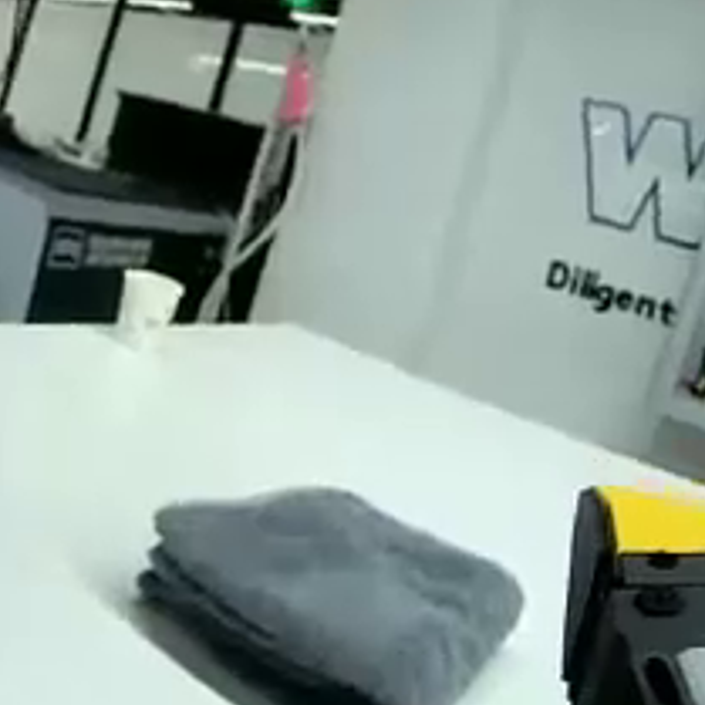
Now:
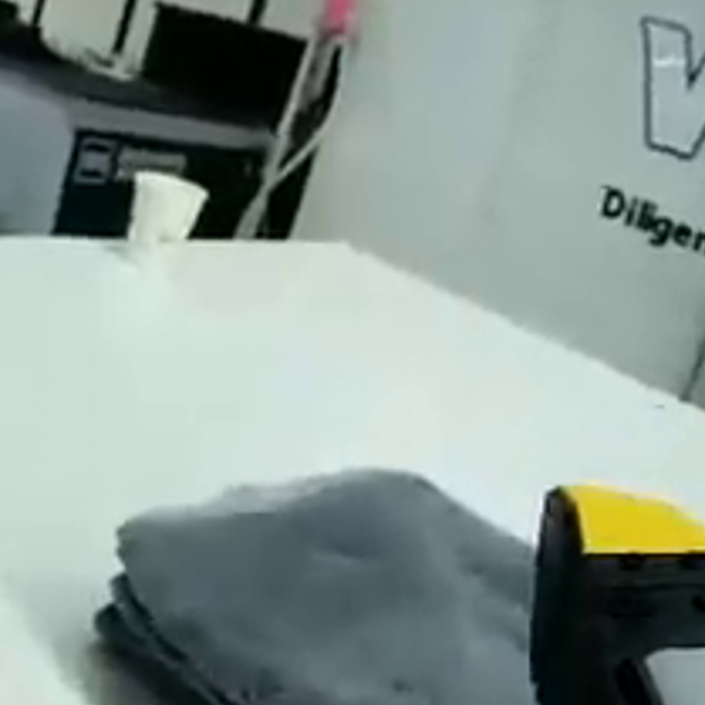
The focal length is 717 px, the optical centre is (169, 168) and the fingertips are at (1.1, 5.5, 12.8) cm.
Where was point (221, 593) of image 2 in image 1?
[224, 548]
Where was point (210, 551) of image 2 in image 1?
[216, 524]
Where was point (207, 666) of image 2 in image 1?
[218, 589]
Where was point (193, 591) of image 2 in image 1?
[206, 547]
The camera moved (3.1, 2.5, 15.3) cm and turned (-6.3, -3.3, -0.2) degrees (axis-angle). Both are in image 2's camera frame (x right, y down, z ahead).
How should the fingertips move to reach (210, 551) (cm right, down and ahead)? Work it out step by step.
Same point in image 1: (216, 524)
Lens distortion: too large to triangulate
Estimated depth ≈ 21.5 cm
Right of the camera ≈ 1.4 cm
Down from the camera ≈ 12.8 cm
Offset = (right, down, depth) - fingertips = (1.4, 12.8, 21.5) - (1.1, 5.5, 12.8) = (0.3, 7.3, 8.7) cm
Would the fingertips close on that exact spot? no
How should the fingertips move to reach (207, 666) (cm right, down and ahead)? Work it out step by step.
Same point in image 1: (218, 589)
Lens distortion: significant, but it mostly cancels in the depth
Corrected for the turn = (218, 589) rotated by (6.3, 3.3, 0.2) degrees = (255, 491)
Disparity in y = 491 - 666 = -175 px
Pixels from centre = 491 - 168 = 323 px
Depth = (focal length * move down - pixels from centre * move ahead) / disparity = (717 * 2.5 - 323 * 15.3) / (-175) = (1792.5 - 4941.9) / (-175) = -3149.4 / (-175) = 18.0 cm
Right of the camera ≈ 1.1 cm
Down from the camera ≈ 15.2 cm
Offset = (right, down, depth) - fingertips = (1.1, 15.2, 18.0) - (1.1, 5.5, 12.8) = (0.0, 9.7, 5.2) cm
Would the fingertips close on that exact spot? no
